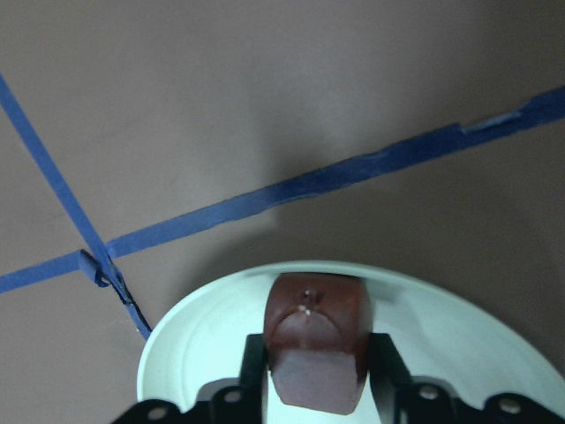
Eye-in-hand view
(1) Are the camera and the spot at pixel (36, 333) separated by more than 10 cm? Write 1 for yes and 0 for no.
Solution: 1
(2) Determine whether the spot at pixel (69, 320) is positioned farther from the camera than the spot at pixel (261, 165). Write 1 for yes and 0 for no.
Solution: 1
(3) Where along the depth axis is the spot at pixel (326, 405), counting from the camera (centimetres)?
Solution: 15.1
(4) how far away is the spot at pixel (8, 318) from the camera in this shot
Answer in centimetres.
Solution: 25.0
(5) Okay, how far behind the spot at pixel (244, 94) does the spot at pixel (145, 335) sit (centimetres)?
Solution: 6.7
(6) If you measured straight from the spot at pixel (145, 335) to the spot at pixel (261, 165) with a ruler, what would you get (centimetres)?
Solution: 12.3
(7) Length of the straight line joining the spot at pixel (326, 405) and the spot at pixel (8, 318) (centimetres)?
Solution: 20.9
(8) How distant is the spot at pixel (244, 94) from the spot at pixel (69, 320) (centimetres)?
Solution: 17.1
